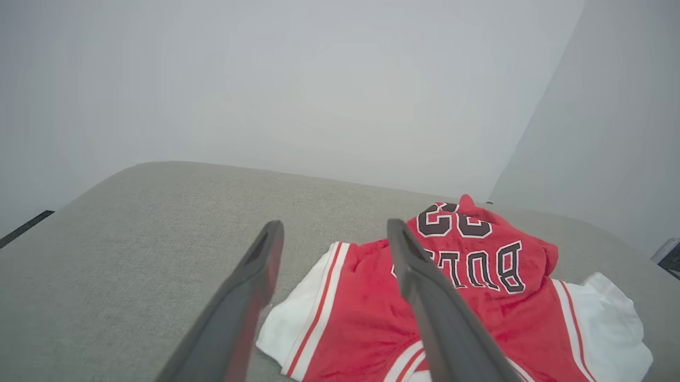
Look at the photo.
**Could you check if point (x=452, y=38) is closer to the camera than 11 in?**
No.

**Who is nearer to the camera, point (x=439, y=89) or point (x=506, y=307)?**
point (x=506, y=307)

**What's the straight distance from the garment at pixel (x=478, y=286) over to point (x=588, y=309)?**
I'd say 5 in.

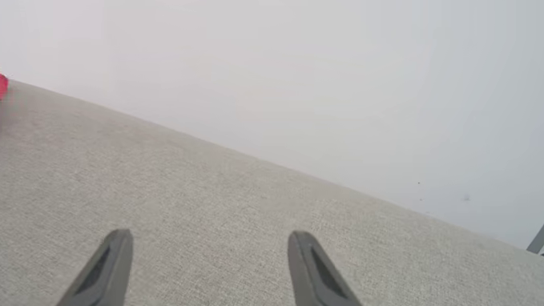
**Could you check if point (x=378, y=33) is closer to the camera than 36 in?**
Yes.

**Who is nearer to the camera, point (x=337, y=14) or point (x=38, y=225)?**
point (x=38, y=225)

**What's the straight distance from point (x=378, y=33) over to point (x=38, y=225)?**
I'd say 18 in.

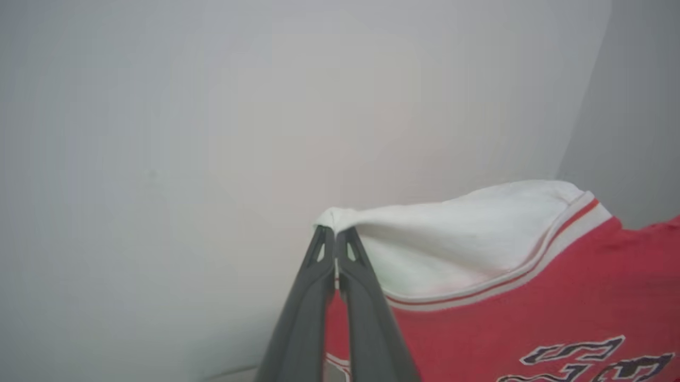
**Could you check if point (x=364, y=164) is closer to the camera than 23 in?**
Yes.

**Who is nearer to the camera, point (x=588, y=126) or point (x=622, y=184)?**
point (x=588, y=126)

**What's the straight distance from point (x=588, y=126) over to point (x=586, y=182)?**
I'd say 5 in.

